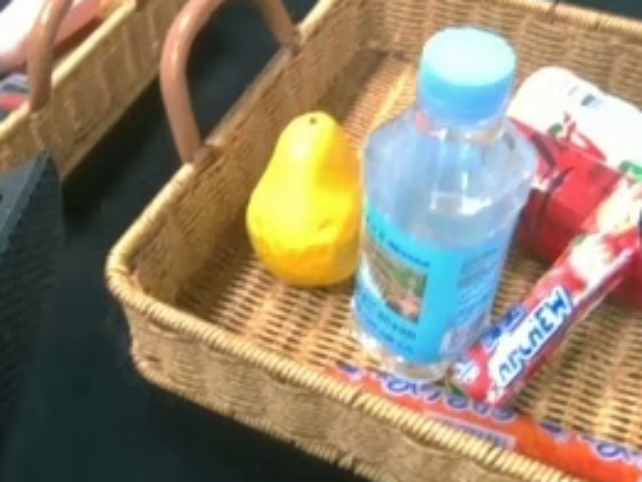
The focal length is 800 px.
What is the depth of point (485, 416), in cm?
34.4
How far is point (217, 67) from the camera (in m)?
0.57
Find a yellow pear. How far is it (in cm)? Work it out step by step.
Position in the image: (306, 205)
Edges: (303, 116), (303, 284)
Span in the image = 284 - 116 = 168 px
Physical span ~ 8.4 cm
Distance from the camera = focal length * physical span / span in the image = 800 * 8.4 / 168 = 40.0 cm
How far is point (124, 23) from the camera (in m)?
0.51
